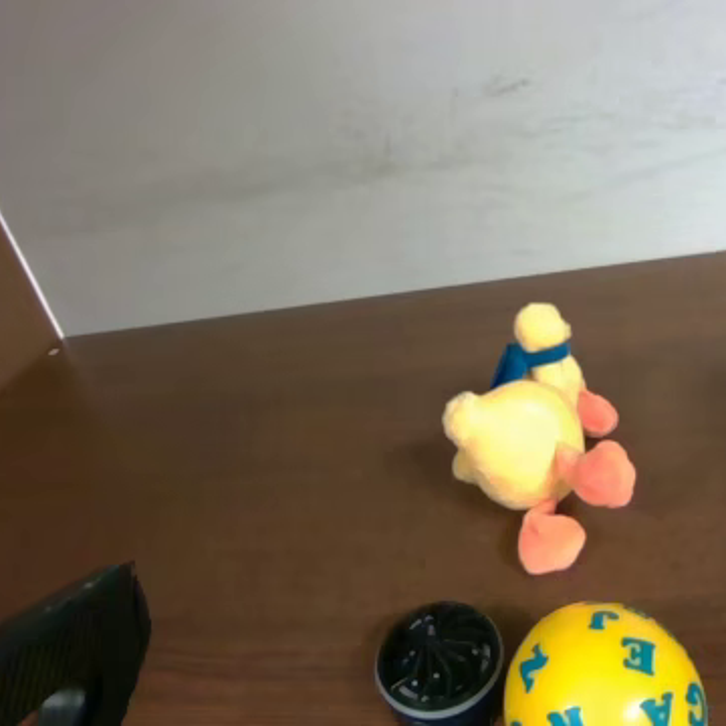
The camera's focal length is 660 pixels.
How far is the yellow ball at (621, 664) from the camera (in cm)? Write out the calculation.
Physical size ≈ 6.0 cm
Opposite edges: (511, 664), (692, 664)
Size in the image = 692 - 511 = 181 px
Depth = focal length · physical size / size in the image = 660 · 6.0 / 181 = 21.9 cm
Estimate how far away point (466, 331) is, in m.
0.550
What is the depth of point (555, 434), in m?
0.325
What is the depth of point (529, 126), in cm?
56.3
